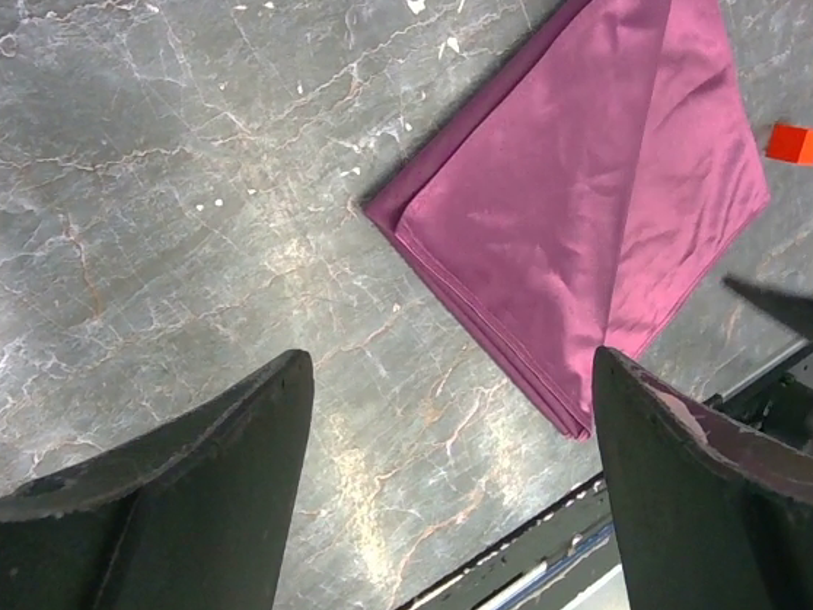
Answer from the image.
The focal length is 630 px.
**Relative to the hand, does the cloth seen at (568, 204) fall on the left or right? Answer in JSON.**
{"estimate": "right"}

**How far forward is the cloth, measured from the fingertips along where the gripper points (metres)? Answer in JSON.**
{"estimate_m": 0.182}

